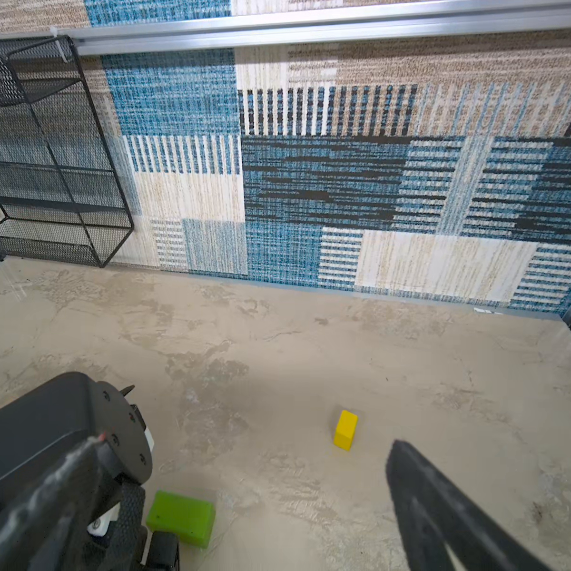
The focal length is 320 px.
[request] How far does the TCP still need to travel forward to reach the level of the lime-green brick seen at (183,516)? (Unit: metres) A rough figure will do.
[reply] approx. 0.12 m
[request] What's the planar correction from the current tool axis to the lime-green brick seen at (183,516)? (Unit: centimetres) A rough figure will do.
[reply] left: 6 cm, down: 25 cm
